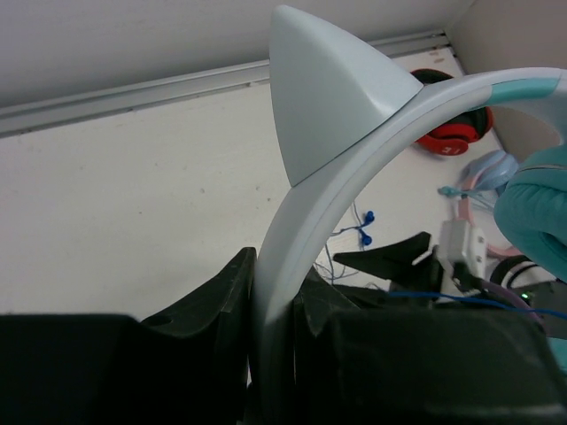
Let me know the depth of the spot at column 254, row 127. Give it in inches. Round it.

24 in

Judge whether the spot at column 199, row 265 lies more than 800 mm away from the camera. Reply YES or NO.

NO

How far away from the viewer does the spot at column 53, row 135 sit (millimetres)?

513 mm

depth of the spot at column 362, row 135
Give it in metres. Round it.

0.09 m

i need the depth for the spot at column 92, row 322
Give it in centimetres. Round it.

3 cm

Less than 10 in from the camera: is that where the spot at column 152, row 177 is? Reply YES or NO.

NO

